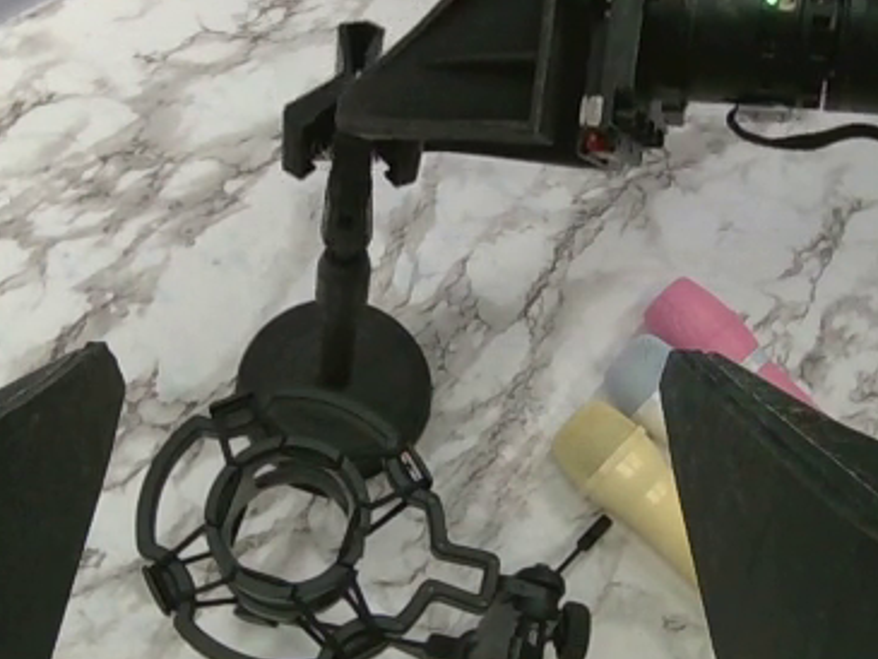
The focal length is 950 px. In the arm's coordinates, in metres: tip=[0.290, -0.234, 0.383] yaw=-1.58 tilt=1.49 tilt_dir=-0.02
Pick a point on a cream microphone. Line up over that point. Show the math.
Cream microphone: pixel (604, 450)
Spot straight below the gripper: (355, 643)
Offset right in the picture ≈ 0.128 m
Offset up in the picture ≈ 0.131 m
Picture right, in the arm's axes = (cos(yaw), sin(yaw)) = (cos(-1.58), sin(-1.58)) = (-0.009, -1.000)
Picture up, in the arm's axes = (-sin(yaw), cos(yaw)) = (1.000, -0.009)
Move = offset right * picture right + offset up * picture up = 0.128 * (-0.009, -1.000) + 0.131 * (1.000, -0.009) = (0.130, -0.129) m
Target = tip + move = (0.290, -0.234) + (0.130, -0.129) = (0.420, -0.363) m
Length of the move = sqrt(0.130^2 + (-0.129)^2) = 0.183 m
Lined up to begin with (within 0.02 m)? 0.183 >= 0.02, so no
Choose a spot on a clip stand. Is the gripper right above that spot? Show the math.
Clip stand: pixel (342, 345)
Spot straight below the gripper: (355, 643)
Offset right in the picture ≈ -0.011 m
Offset up in the picture ≈ 0.170 m
Picture right, in the arm's axes = (cos(yaw), sin(yaw)) = (cos(-1.58), sin(-1.58)) = (-0.009, -1.000)
Picture up, in the arm's axes = (-sin(yaw), cos(yaw)) = (1.000, -0.009)
Move = offset right * picture right + offset up * picture up = -0.011 * (-0.009, -1.000) + 0.170 * (1.000, -0.009) = (0.170, 0.009) m
Target = tip + move = (0.290, -0.234) + (0.170, 0.009) = (0.460, -0.225) m
Length of the move = sqrt(0.170^2 + 0.009^2) = 0.170 m
Lined up (within 0.02 m)? 0.170 >= 0.02, so no
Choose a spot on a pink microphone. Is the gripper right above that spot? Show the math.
Pink microphone: pixel (689, 318)
Spot straight below the gripper: (355, 643)
Offset right in the picture ≈ 0.187 m
Offset up in the picture ≈ 0.217 m
Picture right, in the arm's axes = (cos(yaw), sin(yaw)) = (cos(-1.58), sin(-1.58)) = (-0.009, -1.000)
Picture up, in the arm's axes = (-sin(yaw), cos(yaw)) = (1.000, -0.009)
Move = offset right * picture right + offset up * picture up = 0.187 * (-0.009, -1.000) + 0.217 * (1.000, -0.009) = (0.215, -0.189) m
Target = tip + move = (0.290, -0.234) + (0.215, -0.189) = (0.505, -0.423) m
Length of the move = sqrt(0.215^2 + (-0.189)^2) = 0.286 m
Lined up (within 0.02 m)? 0.286 >= 0.02, so no
